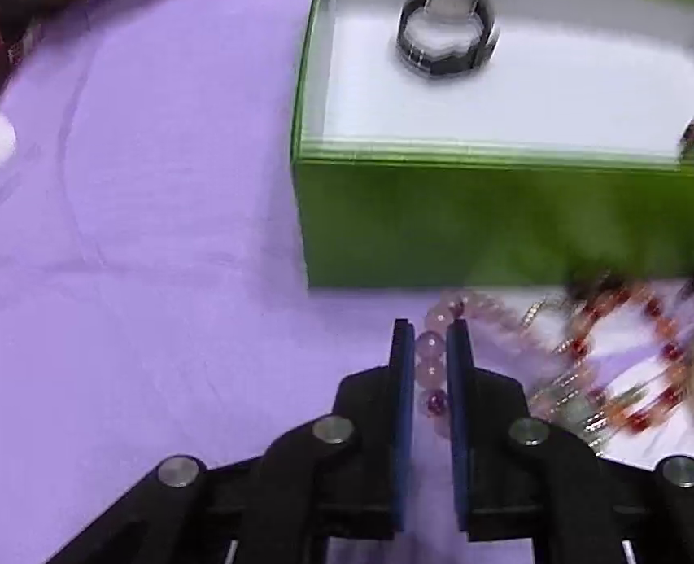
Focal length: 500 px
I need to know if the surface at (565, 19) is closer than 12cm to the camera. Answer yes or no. No
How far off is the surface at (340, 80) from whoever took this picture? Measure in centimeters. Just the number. 24.6
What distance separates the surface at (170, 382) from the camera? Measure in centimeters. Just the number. 16.7
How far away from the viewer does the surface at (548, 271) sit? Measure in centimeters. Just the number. 17.4
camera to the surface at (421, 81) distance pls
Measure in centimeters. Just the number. 24.7
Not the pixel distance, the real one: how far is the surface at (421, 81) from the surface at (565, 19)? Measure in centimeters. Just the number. 12.8
